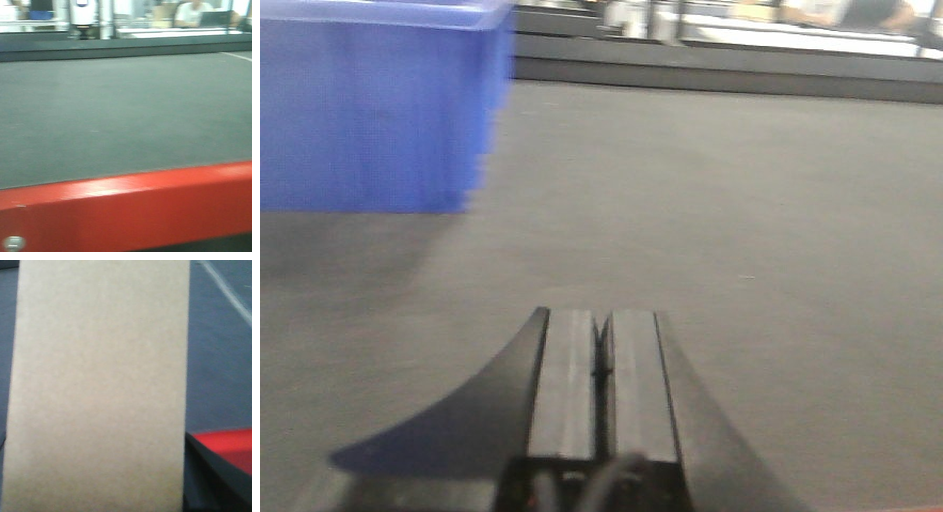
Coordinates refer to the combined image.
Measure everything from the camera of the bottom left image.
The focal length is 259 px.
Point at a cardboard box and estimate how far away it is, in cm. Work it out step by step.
Pixel: (97, 380)
Edges: (10, 383), (185, 388)
Apparent size = √((185 - 10)² + (388 - 383)²) = 175 px
Actual size ≈ 5.5 cm
Depth = focal length × actual size / apparent size = 259 × 5.5 / 175 = 8.1 cm
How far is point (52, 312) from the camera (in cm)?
8.3
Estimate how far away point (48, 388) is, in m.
0.08
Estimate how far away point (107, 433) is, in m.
0.08
